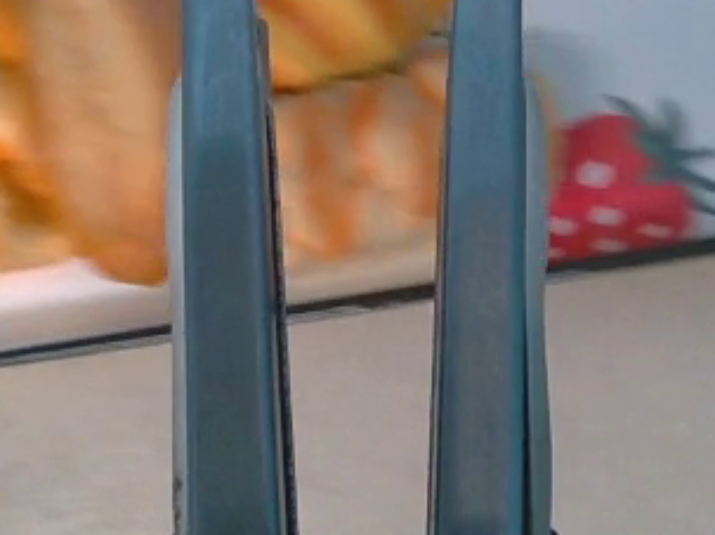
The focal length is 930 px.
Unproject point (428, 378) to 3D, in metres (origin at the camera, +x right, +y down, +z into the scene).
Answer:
(0.025, 0.039, 0.324)

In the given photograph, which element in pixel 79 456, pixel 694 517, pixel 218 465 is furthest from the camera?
pixel 79 456

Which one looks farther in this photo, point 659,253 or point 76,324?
point 76,324

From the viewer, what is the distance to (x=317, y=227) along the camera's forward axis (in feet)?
0.968

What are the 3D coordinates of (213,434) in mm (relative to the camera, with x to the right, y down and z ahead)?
(-12, 14, 79)

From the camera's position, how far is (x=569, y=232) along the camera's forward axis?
323mm

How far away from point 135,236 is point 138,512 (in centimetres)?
9.8

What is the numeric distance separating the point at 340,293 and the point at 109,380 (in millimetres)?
91

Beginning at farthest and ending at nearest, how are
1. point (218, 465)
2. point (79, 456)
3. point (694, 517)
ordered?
point (79, 456) > point (694, 517) > point (218, 465)

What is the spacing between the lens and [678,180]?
12.82 inches

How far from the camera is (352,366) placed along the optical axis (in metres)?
0.327

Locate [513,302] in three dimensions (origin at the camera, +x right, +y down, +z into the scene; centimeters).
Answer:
(1.4, 0.3, 8.2)

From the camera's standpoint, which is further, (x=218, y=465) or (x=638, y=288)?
(x=638, y=288)

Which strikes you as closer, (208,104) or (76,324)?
(208,104)

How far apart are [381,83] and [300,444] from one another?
12.6 centimetres

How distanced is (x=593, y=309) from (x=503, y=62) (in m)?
0.249

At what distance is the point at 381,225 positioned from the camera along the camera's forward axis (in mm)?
296

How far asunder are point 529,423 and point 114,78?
0.818 ft

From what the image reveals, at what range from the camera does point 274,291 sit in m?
0.083

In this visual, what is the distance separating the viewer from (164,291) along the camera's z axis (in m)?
0.332

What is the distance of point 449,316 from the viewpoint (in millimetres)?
82

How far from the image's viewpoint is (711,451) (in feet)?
1.018

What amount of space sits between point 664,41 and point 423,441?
169 mm
